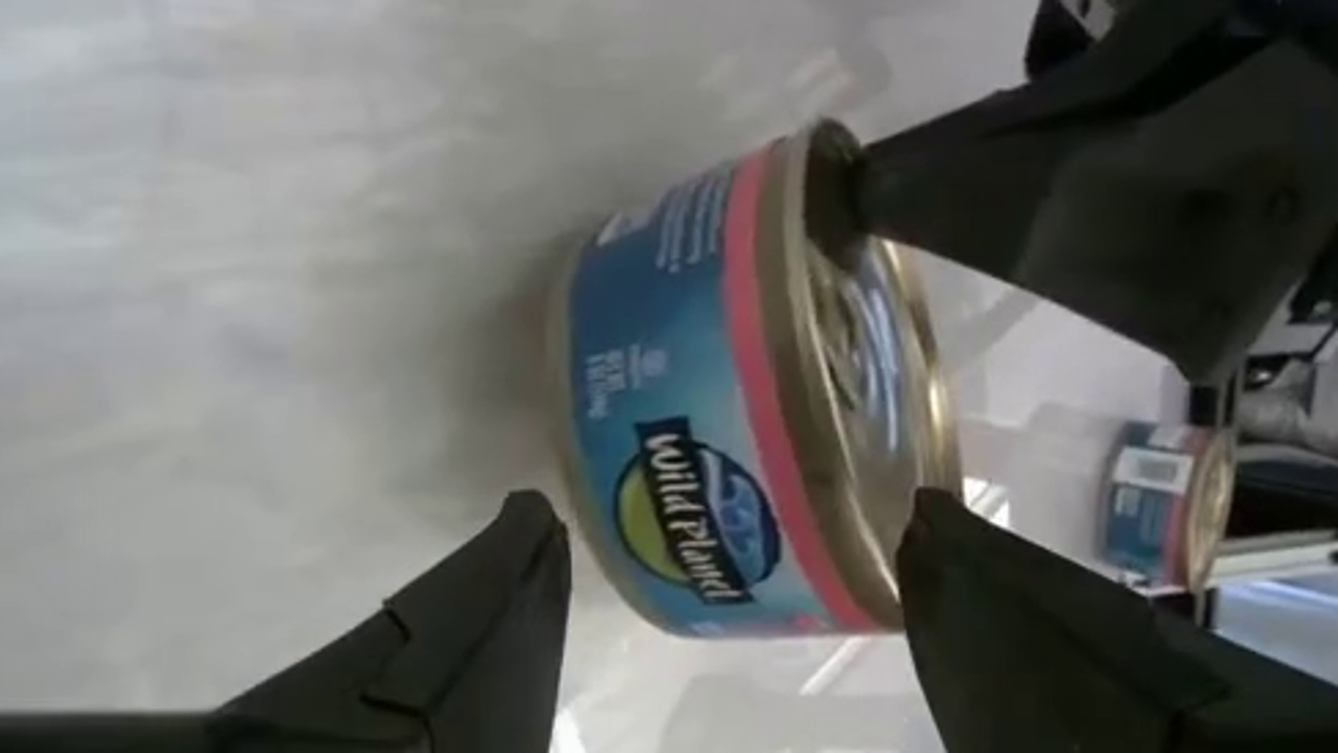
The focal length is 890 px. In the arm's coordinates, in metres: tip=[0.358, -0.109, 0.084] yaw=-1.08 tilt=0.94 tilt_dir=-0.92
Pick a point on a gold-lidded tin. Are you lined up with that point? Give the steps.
Gold-lidded tin: at (759, 435)
Spot straight below the gripper: (405, 453)
Offset right in the picture ≈ 0.014 m
Offset up in the picture ≈ 0.009 m
Picture right, in the arm's axes = (cos(yaw), sin(yaw)) = (cos(-1.08), sin(-1.08)) = (0.471, -0.882)
Picture up, in the arm's axes = (-sin(yaw), cos(yaw)) = (0.882, 0.471)
Move = offset right * picture right + offset up * picture up = 0.014 * (0.471, -0.882) + 0.009 * (0.882, 0.471) = (0.015, -0.008) m
Target = tip + move = (0.358, -0.109) + (0.015, -0.008) = (0.373, -0.117) m
Distance to move = sqrt(0.015^2 + (-0.008)^2) = 0.017 m
Lined up (within 0.02 m)? 0.017 < 0.02, so yes
